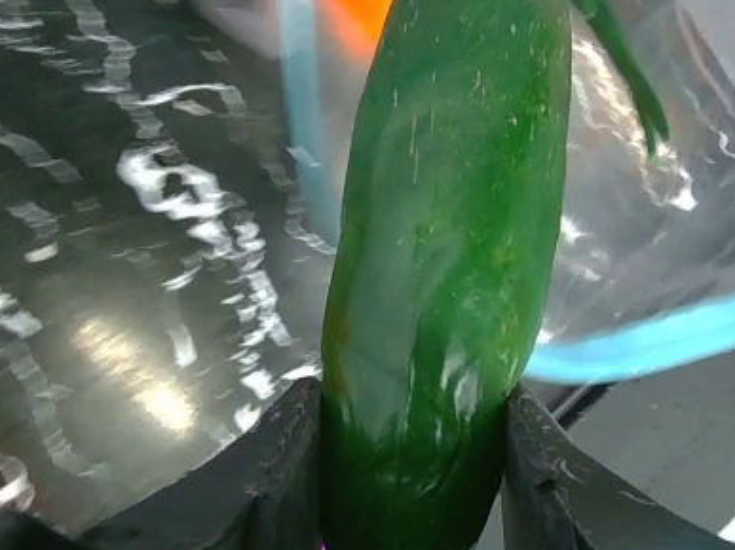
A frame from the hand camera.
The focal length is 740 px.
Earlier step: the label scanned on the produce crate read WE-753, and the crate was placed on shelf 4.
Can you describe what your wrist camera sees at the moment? A long green vegetable, like a cucumber or large pepper, is held between two dark gripper fingers. Behind it is clear, shiny plastic with light blue edging, along with a bit of something orange and a thin green piece. To the left is a dark, glossy surface with bright, wavy reflections.
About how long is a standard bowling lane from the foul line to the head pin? About 18 metres (60 feet)
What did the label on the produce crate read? WE-753
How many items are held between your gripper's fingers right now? Just one
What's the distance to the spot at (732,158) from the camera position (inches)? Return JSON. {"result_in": 15.0}
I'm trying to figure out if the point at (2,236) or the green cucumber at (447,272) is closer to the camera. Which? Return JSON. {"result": "green cucumber at (447,272)"}
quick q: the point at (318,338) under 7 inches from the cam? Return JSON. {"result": false}
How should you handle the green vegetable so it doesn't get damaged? Grip it gently but firmly, without squeezing hard
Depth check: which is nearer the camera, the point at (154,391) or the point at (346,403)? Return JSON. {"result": "point at (346,403)"}
